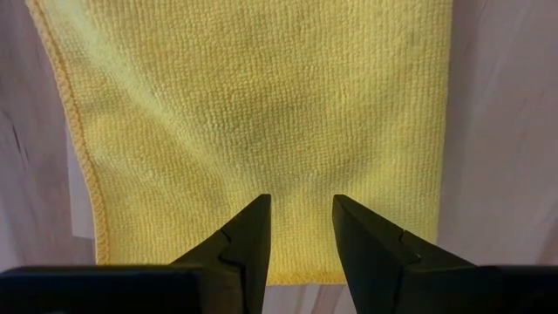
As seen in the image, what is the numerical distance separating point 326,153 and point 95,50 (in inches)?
4.02

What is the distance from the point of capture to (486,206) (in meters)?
0.136

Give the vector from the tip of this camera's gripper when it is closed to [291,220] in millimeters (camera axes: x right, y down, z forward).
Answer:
(-5, 10, 25)

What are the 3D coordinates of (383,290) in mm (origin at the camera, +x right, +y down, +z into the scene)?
(25, 31, 67)

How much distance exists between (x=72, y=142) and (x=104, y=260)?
0.062 metres

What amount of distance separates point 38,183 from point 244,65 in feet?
0.389

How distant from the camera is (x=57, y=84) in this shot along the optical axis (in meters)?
0.115

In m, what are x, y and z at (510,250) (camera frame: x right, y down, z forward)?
(0.119, 0.047, 0.144)

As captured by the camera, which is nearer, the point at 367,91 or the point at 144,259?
the point at 367,91

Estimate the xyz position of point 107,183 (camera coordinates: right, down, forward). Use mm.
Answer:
(-82, 11, 132)

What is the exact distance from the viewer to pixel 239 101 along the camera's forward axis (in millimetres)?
115

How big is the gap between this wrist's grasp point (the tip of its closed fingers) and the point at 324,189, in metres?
0.023

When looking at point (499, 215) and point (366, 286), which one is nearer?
point (366, 286)

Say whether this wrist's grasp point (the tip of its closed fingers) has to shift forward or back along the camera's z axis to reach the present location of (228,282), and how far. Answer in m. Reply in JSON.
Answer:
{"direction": "back", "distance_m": 0.064}

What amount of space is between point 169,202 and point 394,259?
0.107m

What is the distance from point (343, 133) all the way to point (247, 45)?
5.3 cm

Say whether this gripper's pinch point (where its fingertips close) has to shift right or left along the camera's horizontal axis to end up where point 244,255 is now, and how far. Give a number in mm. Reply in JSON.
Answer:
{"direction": "left", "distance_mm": 18}

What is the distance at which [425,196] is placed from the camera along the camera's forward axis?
126mm

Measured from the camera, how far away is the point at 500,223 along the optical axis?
0.139 m

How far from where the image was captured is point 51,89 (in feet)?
0.400

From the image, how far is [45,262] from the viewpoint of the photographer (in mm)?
154

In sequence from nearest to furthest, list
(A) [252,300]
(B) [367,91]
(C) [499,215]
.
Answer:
(A) [252,300]
(B) [367,91]
(C) [499,215]

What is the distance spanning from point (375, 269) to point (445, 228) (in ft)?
0.299

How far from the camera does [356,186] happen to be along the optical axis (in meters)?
0.128

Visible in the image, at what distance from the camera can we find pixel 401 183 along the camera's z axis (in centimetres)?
12.3

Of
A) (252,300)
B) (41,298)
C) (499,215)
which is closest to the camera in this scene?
(41,298)

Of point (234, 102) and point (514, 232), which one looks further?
point (514, 232)
